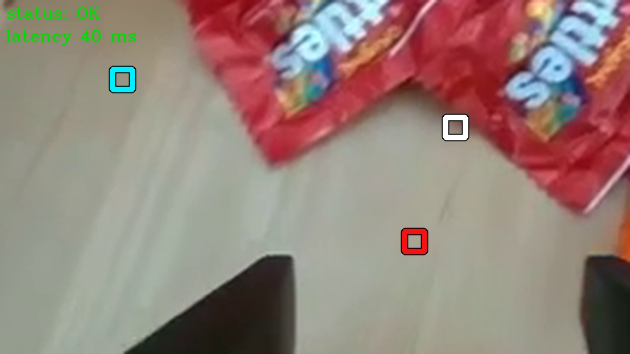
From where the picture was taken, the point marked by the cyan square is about 0.226 meters away.
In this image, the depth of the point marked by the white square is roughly 0.219 meters.
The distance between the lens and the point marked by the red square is 0.210 meters.
